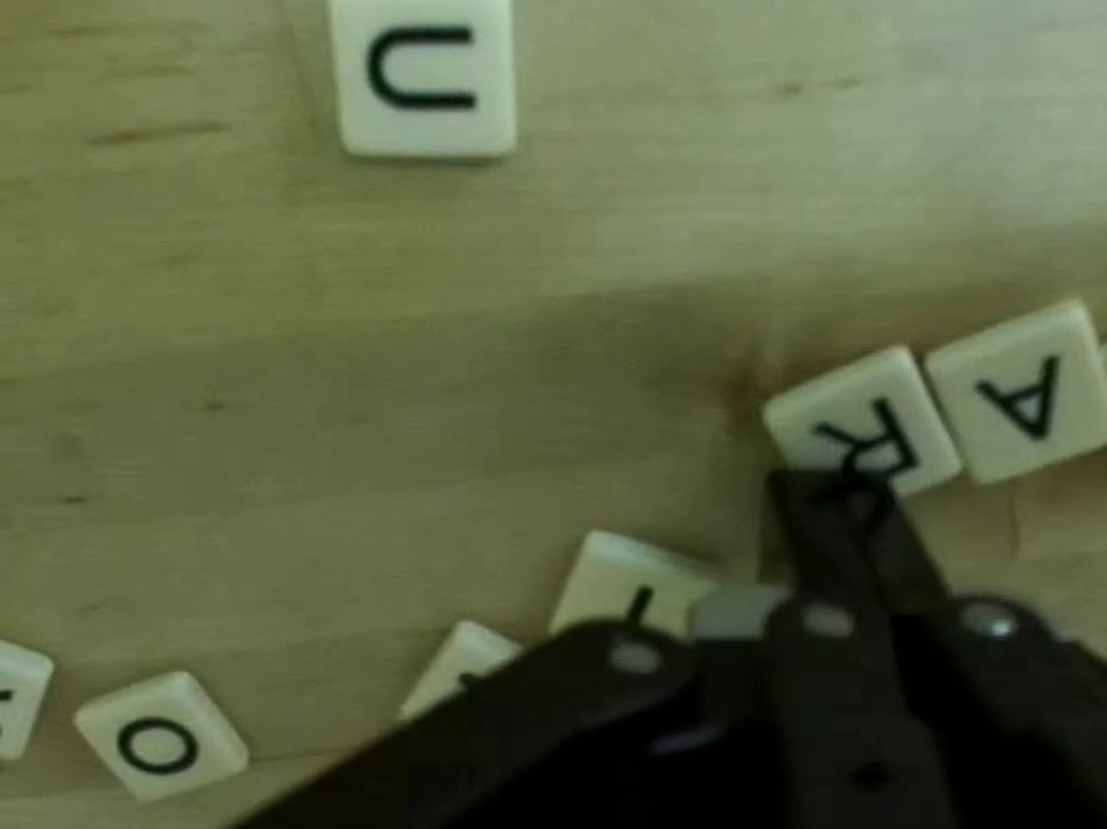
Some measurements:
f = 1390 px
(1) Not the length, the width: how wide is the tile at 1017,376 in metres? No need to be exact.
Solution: About 0.02 m, judging by the image.
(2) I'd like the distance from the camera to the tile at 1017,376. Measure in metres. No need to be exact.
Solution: Looks like 0.16 m.
